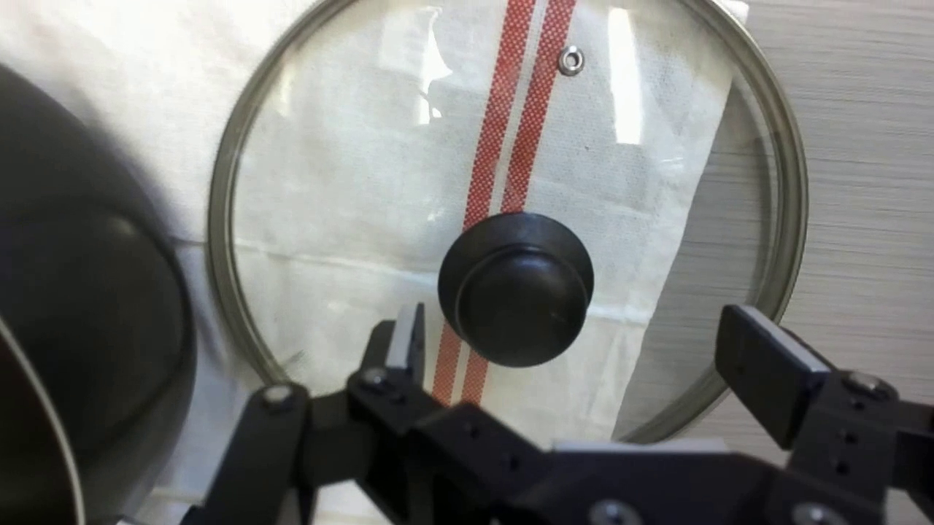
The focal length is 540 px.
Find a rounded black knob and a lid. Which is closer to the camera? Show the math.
Rounded black knob: at (516, 268), depth ≈ 18.2 cm
Lid: at (435, 114), depth ≈ 21.5 cm
Depths: 18.2 < 21.5
Closer to the camera: rounded black knob
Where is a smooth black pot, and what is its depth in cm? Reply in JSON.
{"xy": [95, 308], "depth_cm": 16.4}
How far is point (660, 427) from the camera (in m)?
0.27
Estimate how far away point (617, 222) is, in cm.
23.2
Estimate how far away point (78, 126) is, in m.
0.19
